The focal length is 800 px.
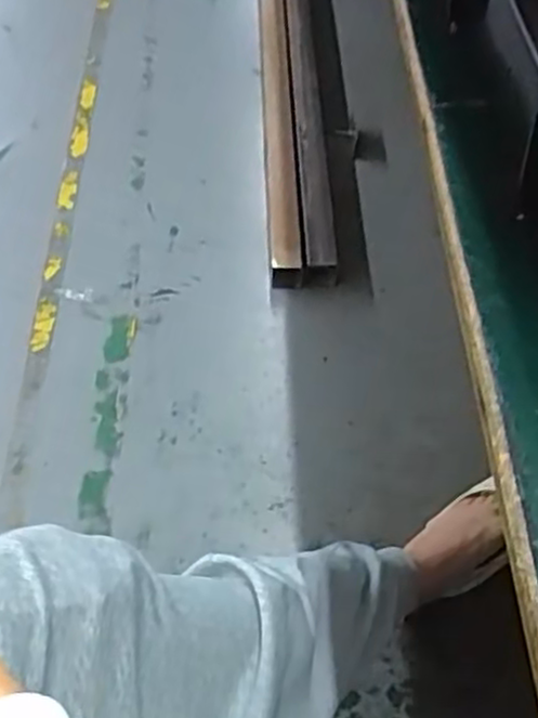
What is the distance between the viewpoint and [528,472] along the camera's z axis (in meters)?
0.289

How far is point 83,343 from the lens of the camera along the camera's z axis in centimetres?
123.2

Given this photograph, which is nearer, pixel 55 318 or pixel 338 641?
pixel 338 641

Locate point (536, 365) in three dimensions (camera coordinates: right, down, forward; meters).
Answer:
(0.107, 0.003, 0.318)

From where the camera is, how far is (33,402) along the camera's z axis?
118.4 cm

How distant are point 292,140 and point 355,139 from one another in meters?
0.170

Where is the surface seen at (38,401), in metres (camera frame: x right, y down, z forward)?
(-0.342, 0.063, 1.185)

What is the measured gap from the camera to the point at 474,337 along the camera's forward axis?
33.2cm

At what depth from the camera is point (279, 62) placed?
1524 millimetres

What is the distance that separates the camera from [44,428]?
1.163 m

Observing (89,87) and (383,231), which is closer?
(383,231)

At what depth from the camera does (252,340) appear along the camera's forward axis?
1253mm

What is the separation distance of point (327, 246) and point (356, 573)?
63.2cm

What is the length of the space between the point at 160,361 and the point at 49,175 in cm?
47.7

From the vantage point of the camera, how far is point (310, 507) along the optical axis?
3.524 ft

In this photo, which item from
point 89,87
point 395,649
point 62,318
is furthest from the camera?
point 89,87

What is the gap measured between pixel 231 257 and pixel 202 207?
11.8cm

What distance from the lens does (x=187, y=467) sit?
1.111m

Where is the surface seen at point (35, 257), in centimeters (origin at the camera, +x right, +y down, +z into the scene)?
(-39.1, -16.8, 135.5)

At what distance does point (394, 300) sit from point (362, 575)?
0.590m

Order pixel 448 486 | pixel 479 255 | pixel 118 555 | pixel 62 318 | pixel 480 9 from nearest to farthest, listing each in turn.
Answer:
pixel 479 255
pixel 480 9
pixel 118 555
pixel 448 486
pixel 62 318

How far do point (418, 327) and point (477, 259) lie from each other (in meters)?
0.889
